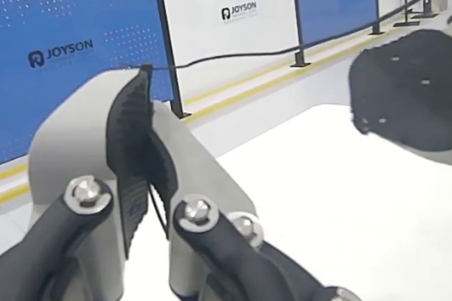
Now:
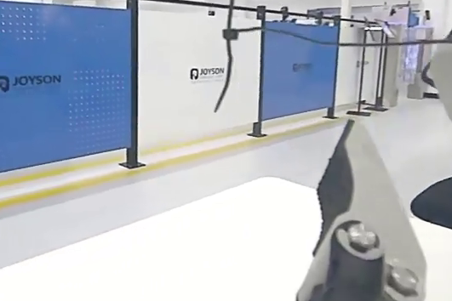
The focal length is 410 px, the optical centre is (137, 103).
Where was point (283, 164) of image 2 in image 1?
[332, 90]
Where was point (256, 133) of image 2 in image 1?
[300, 63]
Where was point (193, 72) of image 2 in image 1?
[225, 12]
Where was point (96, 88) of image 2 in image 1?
[129, 46]
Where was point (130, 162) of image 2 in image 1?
[176, 114]
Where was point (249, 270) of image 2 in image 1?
[315, 199]
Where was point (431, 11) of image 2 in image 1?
out of view
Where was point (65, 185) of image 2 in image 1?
hidden
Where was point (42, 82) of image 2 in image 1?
[75, 49]
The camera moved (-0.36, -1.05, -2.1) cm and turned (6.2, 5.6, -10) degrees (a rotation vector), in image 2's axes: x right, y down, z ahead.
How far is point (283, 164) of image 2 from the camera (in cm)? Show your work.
In image 1: (332, 90)
Lens distortion: small
With the camera's turn undone = (332, 90) rotated by (-6.2, -5.6, 10) degrees = (282, 163)
Parallax in x = 282 - 283 = -1 px, too small to triangulate
Depth by eye ~ 277.8 cm
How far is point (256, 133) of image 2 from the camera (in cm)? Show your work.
In image 1: (300, 63)
Lens distortion: small
With the camera's turn undone = (300, 63) rotated by (-6.2, -5.6, 10) degrees = (256, 132)
Parallax in y = 132 - 133 = -1 px, too small to triangulate
Depth by eye ~ 349.8 cm
